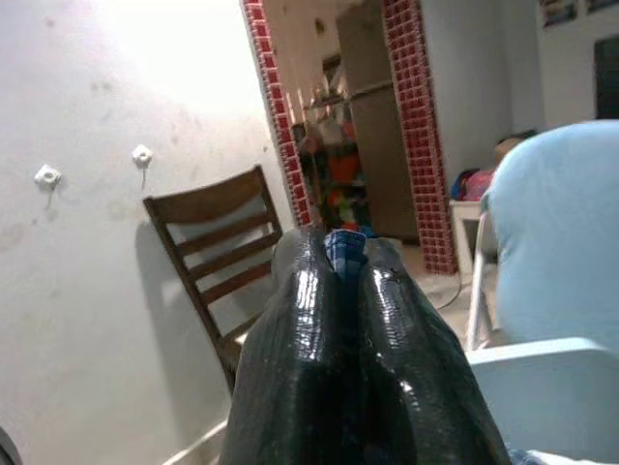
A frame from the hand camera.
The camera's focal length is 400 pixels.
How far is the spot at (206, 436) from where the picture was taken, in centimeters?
The spot at (206, 436) sits about 120.4cm away.
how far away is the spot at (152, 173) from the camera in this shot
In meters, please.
Roughly 1.107m from the viewpoint.
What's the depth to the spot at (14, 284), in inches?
That's 36.1in.
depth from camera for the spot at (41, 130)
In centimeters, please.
Maybe 94.8cm.
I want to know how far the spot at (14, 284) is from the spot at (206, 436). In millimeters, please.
Looks like 690mm.
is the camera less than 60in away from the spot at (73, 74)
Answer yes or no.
yes
